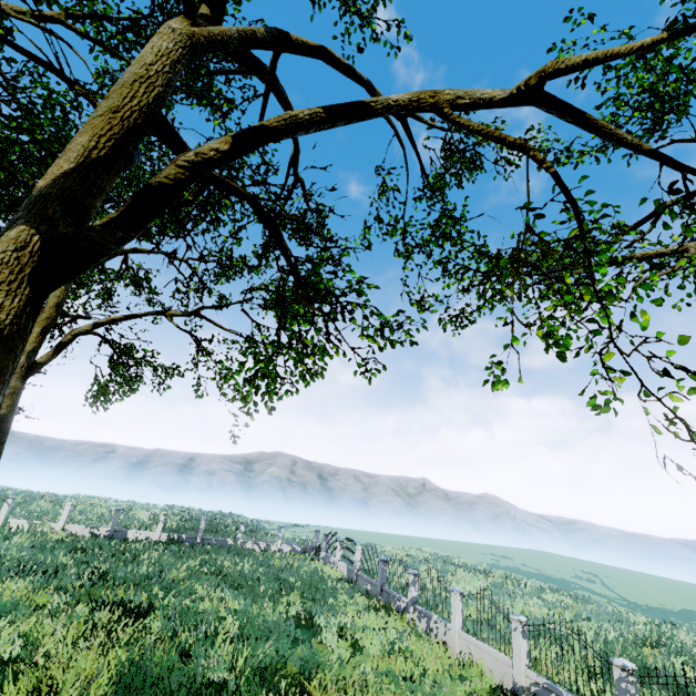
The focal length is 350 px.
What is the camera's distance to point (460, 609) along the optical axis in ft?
46.6

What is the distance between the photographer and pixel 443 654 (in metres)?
12.7

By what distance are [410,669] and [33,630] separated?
11.9m

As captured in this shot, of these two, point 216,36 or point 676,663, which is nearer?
point 216,36

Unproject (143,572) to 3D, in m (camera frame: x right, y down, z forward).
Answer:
(-10.17, 11.18, 17.59)

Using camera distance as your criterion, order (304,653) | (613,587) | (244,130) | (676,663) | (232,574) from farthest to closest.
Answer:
(613,587) → (232,574) → (676,663) → (304,653) → (244,130)

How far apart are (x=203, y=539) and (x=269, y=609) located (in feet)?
45.7

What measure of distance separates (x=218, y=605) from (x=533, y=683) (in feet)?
40.4

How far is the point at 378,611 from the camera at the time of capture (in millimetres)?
17878

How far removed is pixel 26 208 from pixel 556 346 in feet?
32.8

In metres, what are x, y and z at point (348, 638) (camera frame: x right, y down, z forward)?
(0.03, 11.14, 13.49)

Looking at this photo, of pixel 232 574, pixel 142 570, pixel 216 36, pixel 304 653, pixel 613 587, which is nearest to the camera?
pixel 216 36

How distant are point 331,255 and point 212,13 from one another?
668 inches

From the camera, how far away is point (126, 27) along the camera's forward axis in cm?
1216

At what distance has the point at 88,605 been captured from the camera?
12.8m

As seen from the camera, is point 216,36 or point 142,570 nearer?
point 216,36

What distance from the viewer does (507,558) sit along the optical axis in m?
54.5

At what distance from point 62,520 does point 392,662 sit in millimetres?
24542

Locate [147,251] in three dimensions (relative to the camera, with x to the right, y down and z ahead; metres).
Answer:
(-15.44, -7.48, 27.47)

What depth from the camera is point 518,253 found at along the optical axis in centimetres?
618

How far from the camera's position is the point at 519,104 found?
5.89 meters

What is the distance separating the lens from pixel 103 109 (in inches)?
211
